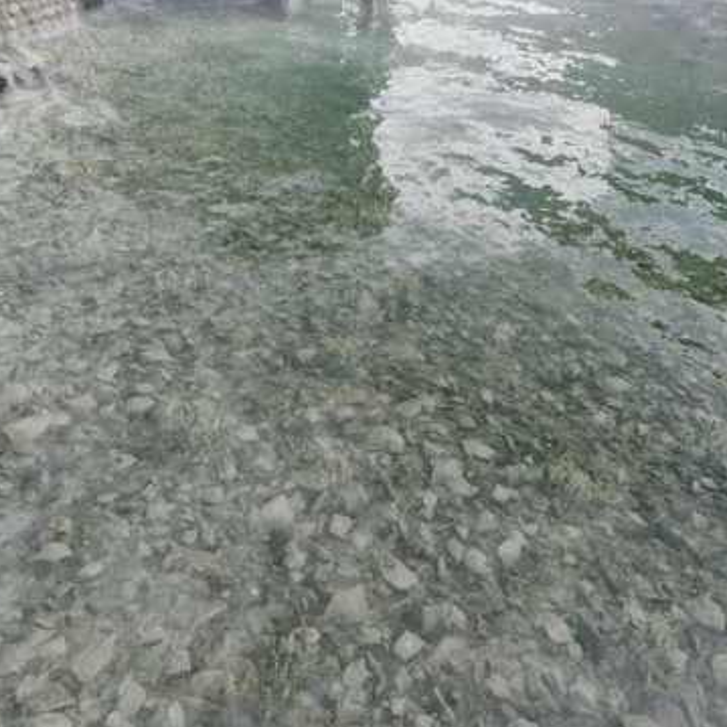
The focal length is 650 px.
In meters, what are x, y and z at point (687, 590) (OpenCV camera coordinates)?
(2.07, 1.41, 4.13)

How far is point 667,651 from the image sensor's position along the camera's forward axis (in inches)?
148

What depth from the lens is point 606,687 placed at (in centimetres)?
366

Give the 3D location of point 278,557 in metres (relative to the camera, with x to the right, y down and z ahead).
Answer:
(-0.49, 1.14, 4.16)

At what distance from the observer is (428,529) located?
4348mm

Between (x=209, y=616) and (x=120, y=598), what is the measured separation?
1.67ft

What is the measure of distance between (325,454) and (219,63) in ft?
33.0

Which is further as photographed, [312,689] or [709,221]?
[709,221]

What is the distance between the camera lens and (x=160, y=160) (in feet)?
27.8

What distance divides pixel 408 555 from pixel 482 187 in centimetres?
617

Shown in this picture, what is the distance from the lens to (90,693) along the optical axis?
3530mm

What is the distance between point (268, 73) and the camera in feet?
39.8

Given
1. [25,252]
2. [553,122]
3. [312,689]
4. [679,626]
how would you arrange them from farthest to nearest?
[553,122]
[25,252]
[679,626]
[312,689]

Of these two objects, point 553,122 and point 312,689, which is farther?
point 553,122

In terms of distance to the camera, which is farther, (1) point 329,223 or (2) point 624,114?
(2) point 624,114

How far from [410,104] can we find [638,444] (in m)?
8.65

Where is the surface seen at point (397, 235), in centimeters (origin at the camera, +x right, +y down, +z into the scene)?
(43, -154, 750)

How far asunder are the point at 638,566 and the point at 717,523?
2.52 ft

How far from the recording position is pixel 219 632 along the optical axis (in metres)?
3.79

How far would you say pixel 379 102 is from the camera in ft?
37.8

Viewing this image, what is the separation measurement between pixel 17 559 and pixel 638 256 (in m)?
6.87

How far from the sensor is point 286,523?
436 cm

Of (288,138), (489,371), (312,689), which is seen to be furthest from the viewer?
(288,138)
